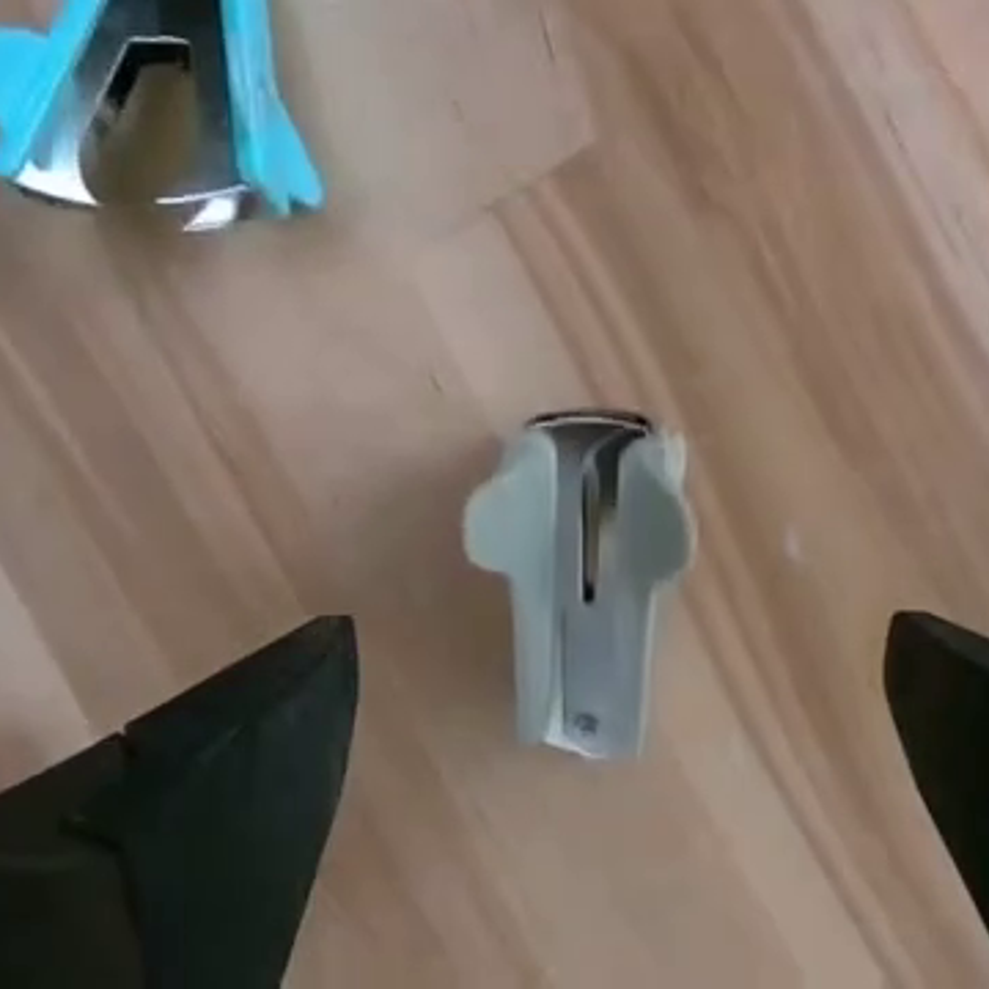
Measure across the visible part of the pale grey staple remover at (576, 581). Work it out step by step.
Physical size ≈ 5.4 cm
Endpoints: (576, 410), (576, 751)
Size in pixels = 751 - 410 = 341 px
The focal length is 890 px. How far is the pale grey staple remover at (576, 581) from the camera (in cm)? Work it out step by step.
Distance = focal length × physical size / size in pixels = 890 × 5.4 / 341 = 14.1 cm
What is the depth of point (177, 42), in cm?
13.3
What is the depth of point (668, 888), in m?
0.145
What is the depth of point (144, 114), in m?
0.145
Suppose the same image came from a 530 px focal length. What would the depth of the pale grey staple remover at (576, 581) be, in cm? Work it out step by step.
Distance = focal length × physical size / size in pixels = 530 × 5.4 / 341 = 8.4 cm
